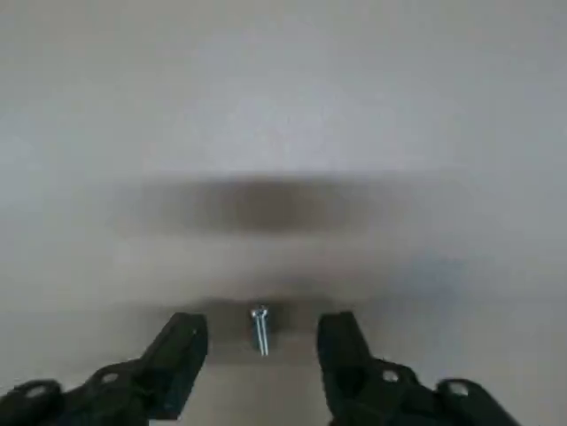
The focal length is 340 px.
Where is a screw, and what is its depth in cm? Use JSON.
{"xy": [259, 314], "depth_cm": 18.2}
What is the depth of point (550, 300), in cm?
18.3
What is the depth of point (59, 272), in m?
0.183
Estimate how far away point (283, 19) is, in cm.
16.9
